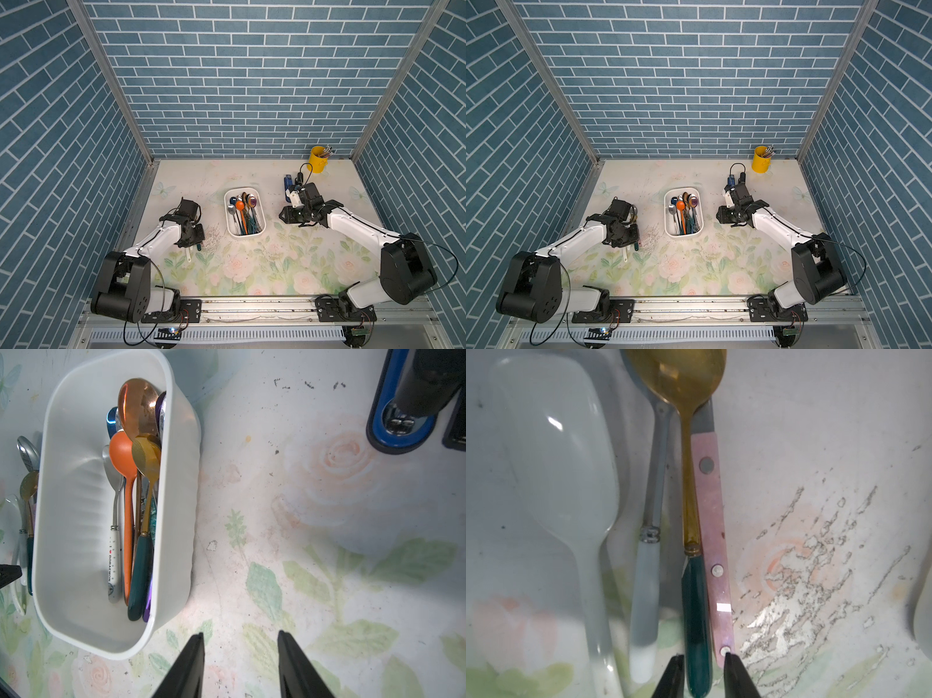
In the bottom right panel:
- Is the large white spoon @ column 558, row 470 positioned to the left or right of the gripper in this frame? Tell me briefly.
- Left, I think.
- How far ahead of the fingertips is the pink-handled utensil @ column 713, row 534, measured along the gripper's pointing direction in inches? No need to be exact. Tell me briefly.
- Close to 1 inch.
- To get the tool pointing straight at the pink-handled utensil @ column 713, row 534, which way do I go and by how much in inches? No need to be exact. Tell me briefly.
- 0 inches to the right and 2 inches up, then it's aligned.
- How far should you strafe to line up with the pale-blue-handled spoon @ column 645, row 599 in inches? No need to be exact. Tell me briefly.
- About 1 inch to the left, I think.
- Which way, up or down in the wrist camera picture, should the jaws move so they point straight at the large white spoon @ column 558, row 470? Tell me briefly.
- Go up.
